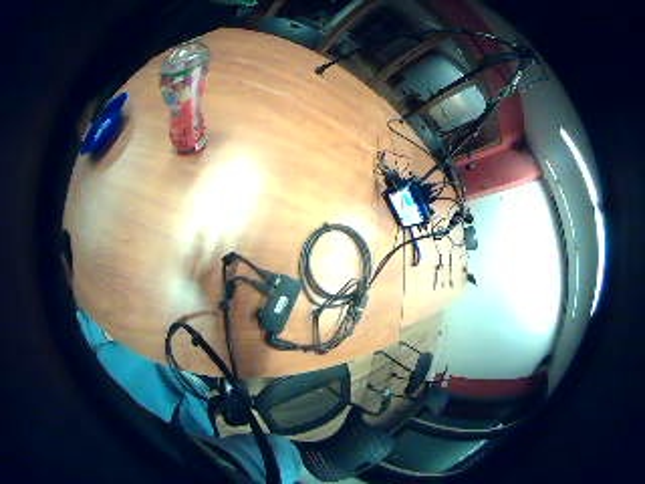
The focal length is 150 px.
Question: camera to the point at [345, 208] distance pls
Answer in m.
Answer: ~0.349m

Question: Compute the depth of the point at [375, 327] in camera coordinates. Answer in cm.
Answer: ~34.3cm

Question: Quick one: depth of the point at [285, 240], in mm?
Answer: ~266mm

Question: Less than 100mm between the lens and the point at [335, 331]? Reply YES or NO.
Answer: NO

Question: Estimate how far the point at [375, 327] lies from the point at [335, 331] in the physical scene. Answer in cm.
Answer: ~12.2cm

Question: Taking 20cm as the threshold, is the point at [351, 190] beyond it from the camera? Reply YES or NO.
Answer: YES

